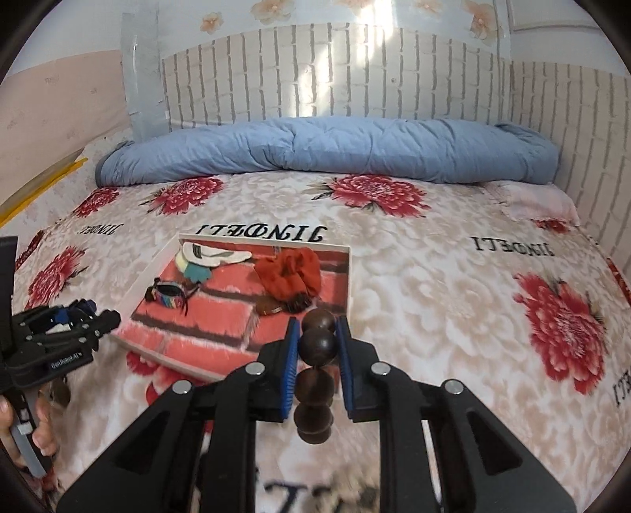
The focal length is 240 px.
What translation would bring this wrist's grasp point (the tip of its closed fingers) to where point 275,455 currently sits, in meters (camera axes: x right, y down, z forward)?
(-0.041, 0.155, 0.047)

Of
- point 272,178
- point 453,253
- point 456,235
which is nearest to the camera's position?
point 453,253

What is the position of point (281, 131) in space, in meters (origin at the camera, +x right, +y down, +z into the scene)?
(-0.119, -0.431, 0.736)

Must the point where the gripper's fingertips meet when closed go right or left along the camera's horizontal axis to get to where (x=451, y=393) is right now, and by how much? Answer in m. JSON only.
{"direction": "right", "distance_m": 0.040}

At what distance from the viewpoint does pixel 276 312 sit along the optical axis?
1.040ft

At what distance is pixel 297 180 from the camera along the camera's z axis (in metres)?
0.685

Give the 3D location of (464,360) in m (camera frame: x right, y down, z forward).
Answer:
(0.181, 0.124, 0.239)

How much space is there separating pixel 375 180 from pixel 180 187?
0.634 metres

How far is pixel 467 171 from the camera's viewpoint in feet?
2.058

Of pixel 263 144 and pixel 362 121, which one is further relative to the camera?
pixel 362 121

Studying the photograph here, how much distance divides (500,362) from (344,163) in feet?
2.138

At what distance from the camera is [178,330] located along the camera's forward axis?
28.6cm

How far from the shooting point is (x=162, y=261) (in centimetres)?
37.3

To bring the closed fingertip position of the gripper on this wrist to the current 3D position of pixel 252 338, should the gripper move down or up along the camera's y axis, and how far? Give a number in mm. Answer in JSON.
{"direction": "down", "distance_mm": 63}

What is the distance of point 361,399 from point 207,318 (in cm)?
29.4

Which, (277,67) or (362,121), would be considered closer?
(362,121)

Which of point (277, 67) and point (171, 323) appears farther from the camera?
point (277, 67)

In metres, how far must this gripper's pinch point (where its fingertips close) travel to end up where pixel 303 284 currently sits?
0.188

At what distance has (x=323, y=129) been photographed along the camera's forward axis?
0.734m

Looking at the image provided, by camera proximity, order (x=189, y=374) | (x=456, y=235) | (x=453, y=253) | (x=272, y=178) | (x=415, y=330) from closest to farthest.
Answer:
(x=189, y=374), (x=415, y=330), (x=453, y=253), (x=456, y=235), (x=272, y=178)

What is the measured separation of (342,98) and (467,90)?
62.6cm

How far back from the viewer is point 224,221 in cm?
51.2

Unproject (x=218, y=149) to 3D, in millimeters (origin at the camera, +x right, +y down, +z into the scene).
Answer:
(-334, -373, 723)

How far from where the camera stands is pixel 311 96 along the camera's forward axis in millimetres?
938

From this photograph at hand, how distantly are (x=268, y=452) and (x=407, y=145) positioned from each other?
0.796 meters

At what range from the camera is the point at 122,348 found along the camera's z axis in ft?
0.824

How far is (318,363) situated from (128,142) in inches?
57.93
